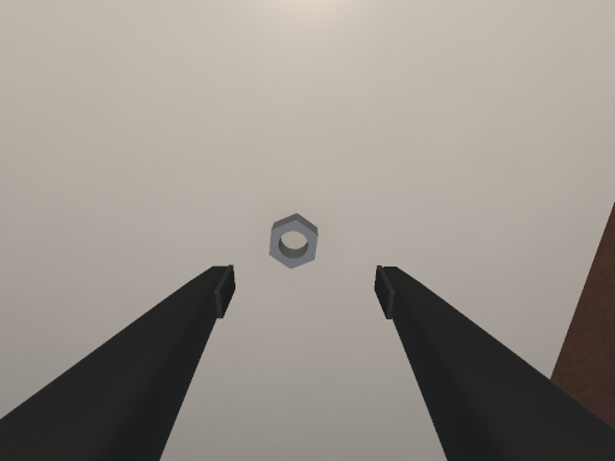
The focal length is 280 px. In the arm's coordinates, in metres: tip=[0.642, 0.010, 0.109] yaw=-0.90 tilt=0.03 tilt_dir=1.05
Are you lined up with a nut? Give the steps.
Nut: pixel (293, 253)
Where the gripper would land: (307, 196)
Offset right in the image ≈ -0.012 m
Offset up in the image ≈ -0.048 m
Image right, in the arm's axes = (cos(yaw), sin(yaw)) = (cos(-0.90), sin(-0.90)) = (0.622, -0.783)
Image up, in the arm's axes = (-sin(yaw), cos(yaw)) = (0.783, 0.622)
Move = offset right × image right + offset up × image up = -0.012 × (0.622, -0.783) + (-0.048) × (0.783, 0.622) = (-0.045, -0.020) m
New position = tip + move = (0.642, 0.010) + (-0.045, -0.020) = (0.597, -0.010) m
Length of the move = √((-0.045)² + (-0.020)²) = 0.049 m
Lined up (within 0.02 m)? 0.049 ≥ 0.02, so no
